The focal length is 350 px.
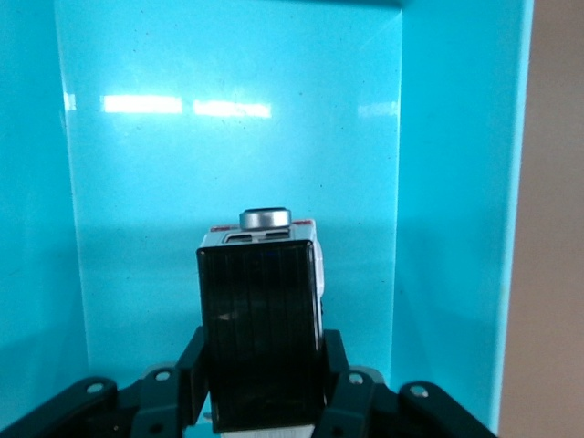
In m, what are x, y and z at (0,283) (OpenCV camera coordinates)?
(-0.130, 0.028, 0.155)

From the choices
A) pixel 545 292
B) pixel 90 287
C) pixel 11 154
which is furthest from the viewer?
pixel 545 292

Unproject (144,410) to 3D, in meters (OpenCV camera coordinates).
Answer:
(-0.042, 0.053, 0.098)

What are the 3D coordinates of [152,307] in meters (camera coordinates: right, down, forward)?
(-0.094, 0.058, 0.234)

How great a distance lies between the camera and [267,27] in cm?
22.7

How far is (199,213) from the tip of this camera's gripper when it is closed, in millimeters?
108

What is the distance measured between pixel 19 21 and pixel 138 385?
0.596 feet

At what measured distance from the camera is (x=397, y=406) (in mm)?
108

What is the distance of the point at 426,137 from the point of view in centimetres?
22.0

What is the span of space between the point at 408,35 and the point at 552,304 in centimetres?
25.4

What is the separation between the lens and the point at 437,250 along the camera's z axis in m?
0.21

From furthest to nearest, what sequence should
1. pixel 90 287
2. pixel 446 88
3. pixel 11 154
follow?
1. pixel 90 287
2. pixel 446 88
3. pixel 11 154

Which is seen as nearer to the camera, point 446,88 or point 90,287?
point 446,88

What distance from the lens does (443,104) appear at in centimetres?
20.4

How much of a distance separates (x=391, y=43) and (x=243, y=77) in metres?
0.10

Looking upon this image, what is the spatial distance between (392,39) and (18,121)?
0.23 meters

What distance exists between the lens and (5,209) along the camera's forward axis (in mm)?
158

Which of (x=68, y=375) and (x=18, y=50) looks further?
(x=68, y=375)

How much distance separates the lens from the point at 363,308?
0.870 feet

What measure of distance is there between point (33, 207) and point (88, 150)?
0.171ft

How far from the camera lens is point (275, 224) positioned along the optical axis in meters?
0.15

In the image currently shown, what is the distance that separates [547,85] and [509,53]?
0.16 metres

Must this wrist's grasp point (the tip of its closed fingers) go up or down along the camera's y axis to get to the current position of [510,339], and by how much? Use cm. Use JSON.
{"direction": "down", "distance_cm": 4.2}

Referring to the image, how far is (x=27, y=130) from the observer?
0.17 m

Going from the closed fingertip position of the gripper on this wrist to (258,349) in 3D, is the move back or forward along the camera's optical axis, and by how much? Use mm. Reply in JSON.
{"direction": "back", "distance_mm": 30}

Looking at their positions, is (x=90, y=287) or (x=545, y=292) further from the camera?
(x=545, y=292)

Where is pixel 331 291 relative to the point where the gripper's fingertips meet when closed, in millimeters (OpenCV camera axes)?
(38, -8, 95)
